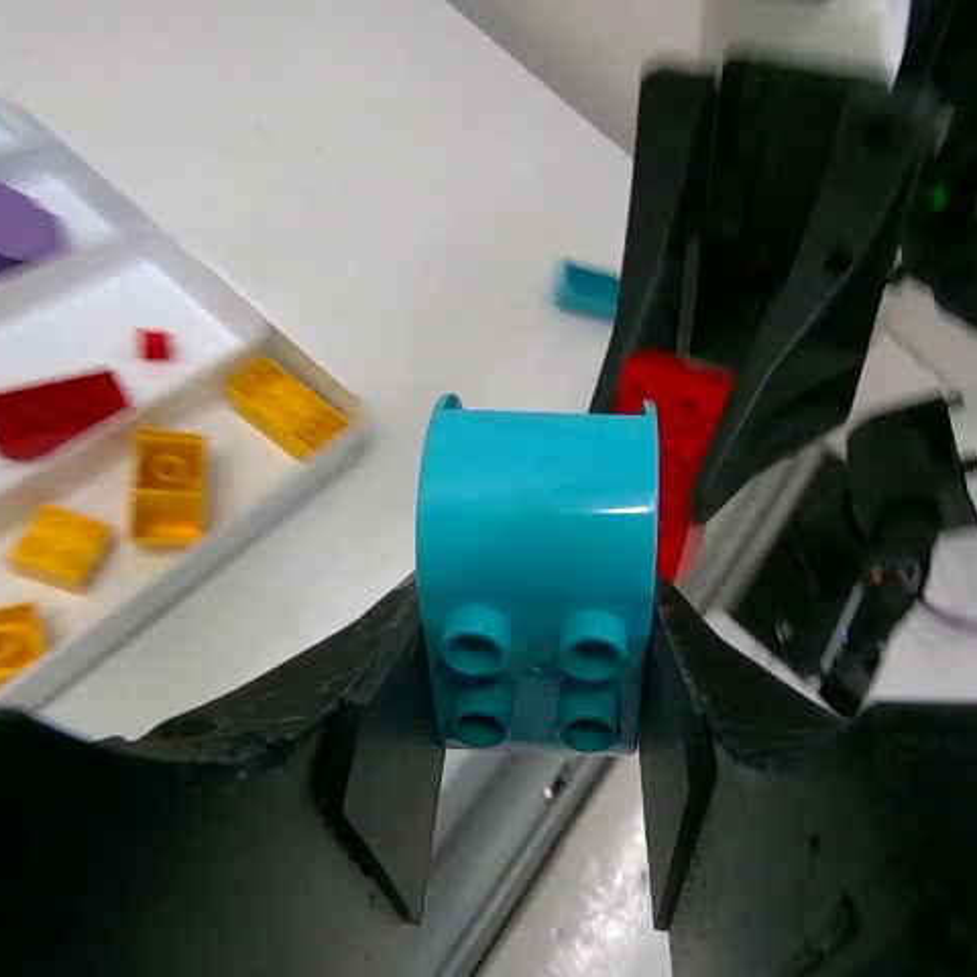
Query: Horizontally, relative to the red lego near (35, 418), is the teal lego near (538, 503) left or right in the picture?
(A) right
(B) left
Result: A
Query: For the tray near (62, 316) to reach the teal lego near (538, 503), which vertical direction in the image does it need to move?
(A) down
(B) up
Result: A
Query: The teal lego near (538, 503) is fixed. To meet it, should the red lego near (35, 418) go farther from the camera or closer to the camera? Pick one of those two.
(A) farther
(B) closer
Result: B
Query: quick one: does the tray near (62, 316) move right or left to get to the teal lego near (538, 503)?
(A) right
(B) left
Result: A
